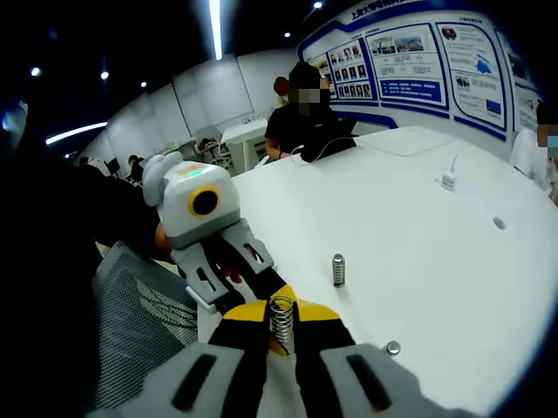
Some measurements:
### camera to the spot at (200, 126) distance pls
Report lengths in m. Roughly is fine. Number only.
3.4

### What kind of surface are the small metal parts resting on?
They are resting on a smooth white tabletop.

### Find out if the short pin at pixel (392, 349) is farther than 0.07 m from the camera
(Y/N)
Y

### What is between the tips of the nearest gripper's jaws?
A coiled metal spring is between the jaw tips.

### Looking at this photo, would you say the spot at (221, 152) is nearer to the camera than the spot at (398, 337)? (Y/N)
N

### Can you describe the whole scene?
A gripper with black and yellow jaw tips is at a white table, with small metal parts lying on it and another gripper off to the left. People are sitting around the table, and blue and white display panels cover the wall behind them. Bright strip lights hang from a dark ceiling.

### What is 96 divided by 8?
It is 12.

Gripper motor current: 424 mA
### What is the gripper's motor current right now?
The gripper's motor current is 424 mA.

